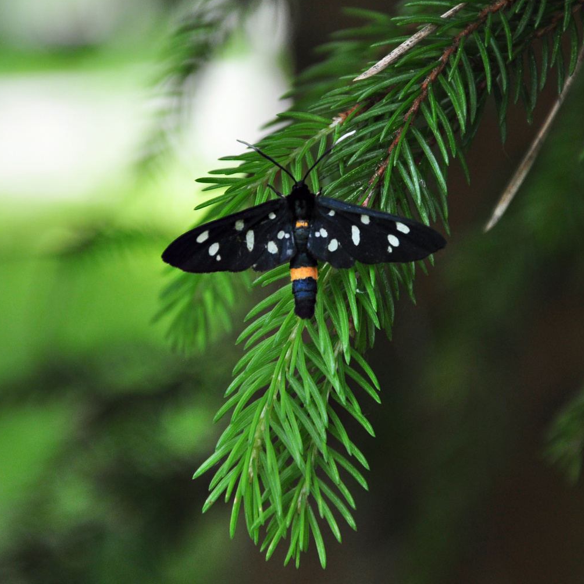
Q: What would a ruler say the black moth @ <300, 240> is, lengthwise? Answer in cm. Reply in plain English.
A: I'd say 3.4 centimeters.
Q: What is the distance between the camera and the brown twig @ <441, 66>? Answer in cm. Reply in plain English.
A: I'd say 8.6 centimeters.
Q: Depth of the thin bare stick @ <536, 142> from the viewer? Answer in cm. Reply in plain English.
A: The depth is 9.5 centimeters.
